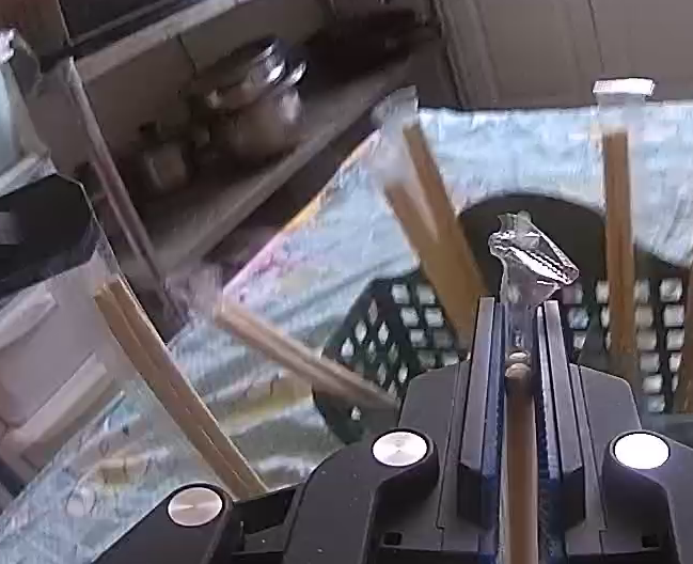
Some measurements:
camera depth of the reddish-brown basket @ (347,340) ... not in this picture
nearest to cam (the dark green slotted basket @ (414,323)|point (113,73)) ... the dark green slotted basket @ (414,323)
